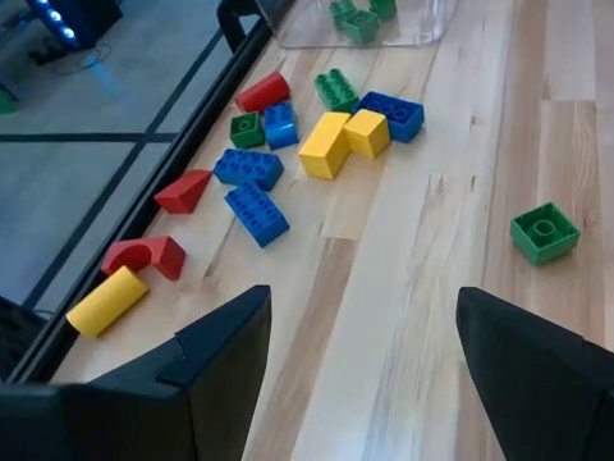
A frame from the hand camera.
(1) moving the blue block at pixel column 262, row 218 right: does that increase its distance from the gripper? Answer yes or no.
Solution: no
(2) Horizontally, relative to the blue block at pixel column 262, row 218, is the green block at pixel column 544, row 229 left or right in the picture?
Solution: right
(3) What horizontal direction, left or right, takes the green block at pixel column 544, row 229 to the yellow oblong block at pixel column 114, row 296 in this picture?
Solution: left
